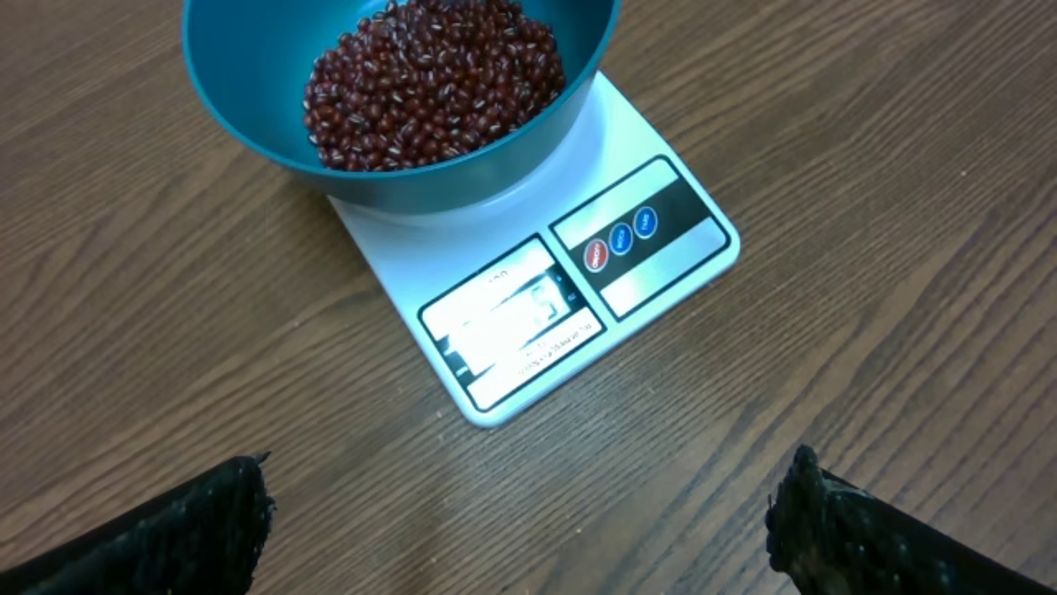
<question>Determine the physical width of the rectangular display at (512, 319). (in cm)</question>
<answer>Around 6.7cm, I'd say.</answer>
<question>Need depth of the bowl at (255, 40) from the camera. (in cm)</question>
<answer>That's 23.4cm.</answer>
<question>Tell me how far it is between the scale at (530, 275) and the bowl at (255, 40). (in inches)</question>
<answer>The distance is about 6.3in.</answer>
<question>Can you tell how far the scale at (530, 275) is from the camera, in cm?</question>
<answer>Around 24.9cm.</answer>
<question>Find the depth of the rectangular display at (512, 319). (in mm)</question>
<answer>Looks like 244mm.</answer>
